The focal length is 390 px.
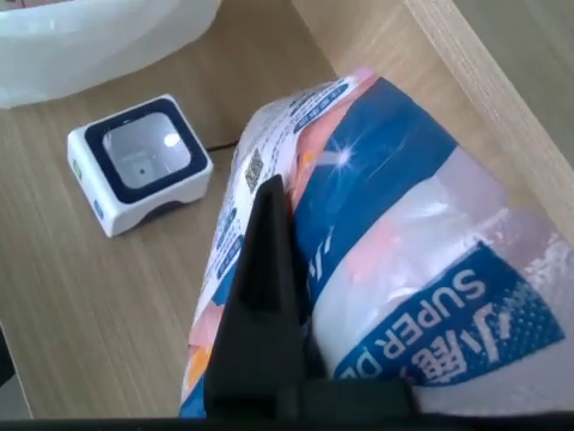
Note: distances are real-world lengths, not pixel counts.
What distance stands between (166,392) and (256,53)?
0.422 metres

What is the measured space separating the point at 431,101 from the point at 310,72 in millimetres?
187

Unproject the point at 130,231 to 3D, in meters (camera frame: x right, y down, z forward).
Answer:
(-0.149, 0.015, 0.361)

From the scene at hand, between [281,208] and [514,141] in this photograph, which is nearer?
[281,208]

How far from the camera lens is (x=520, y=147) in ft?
0.704

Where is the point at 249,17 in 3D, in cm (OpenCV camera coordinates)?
(-5.4, -27.9, 54.4)

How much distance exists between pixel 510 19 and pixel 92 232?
0.358 meters

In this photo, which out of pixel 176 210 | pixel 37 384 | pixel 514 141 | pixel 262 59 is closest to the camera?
pixel 514 141

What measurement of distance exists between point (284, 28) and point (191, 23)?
17.9cm

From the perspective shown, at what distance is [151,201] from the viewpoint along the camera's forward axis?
0.343m

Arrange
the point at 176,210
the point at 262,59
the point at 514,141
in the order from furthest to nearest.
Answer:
the point at 262,59 → the point at 176,210 → the point at 514,141

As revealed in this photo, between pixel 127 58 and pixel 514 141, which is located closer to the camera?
pixel 514 141

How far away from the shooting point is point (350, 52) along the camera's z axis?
503 millimetres

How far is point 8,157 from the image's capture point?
0.339 meters

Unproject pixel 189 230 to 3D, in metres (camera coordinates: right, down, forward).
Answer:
(-0.098, 0.015, 0.386)

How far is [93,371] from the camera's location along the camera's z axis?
1.004 ft

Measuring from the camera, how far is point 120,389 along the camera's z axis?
12.19 inches

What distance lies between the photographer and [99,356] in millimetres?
312

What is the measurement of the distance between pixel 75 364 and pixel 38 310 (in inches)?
2.12

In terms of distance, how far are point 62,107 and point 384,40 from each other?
362 millimetres

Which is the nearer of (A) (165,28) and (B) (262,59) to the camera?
(A) (165,28)

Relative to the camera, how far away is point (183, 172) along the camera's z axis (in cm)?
35.5

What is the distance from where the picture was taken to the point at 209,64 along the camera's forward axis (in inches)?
19.00
